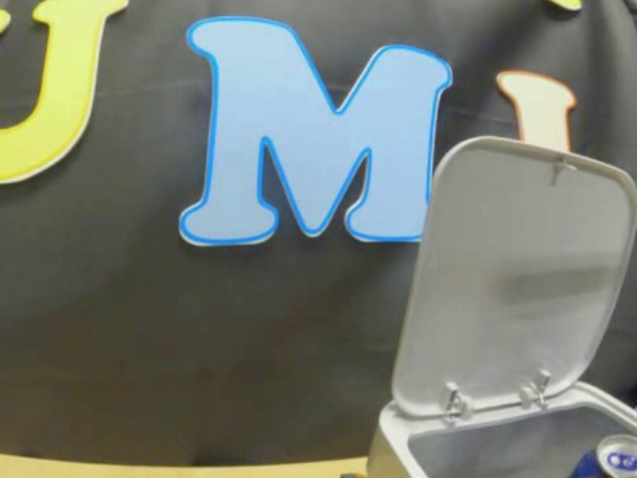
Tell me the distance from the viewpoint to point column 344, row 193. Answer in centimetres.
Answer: Around 50.7 centimetres.
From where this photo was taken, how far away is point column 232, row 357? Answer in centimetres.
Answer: 49.4 centimetres or so.
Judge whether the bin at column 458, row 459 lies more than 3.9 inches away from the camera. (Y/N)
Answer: Y
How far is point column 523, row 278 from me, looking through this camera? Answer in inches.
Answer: Approximately 9.8 inches.
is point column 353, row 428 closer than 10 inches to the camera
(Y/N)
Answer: N
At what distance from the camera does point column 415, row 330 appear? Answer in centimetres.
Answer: Point column 415, row 330 sits about 23.3 centimetres away.
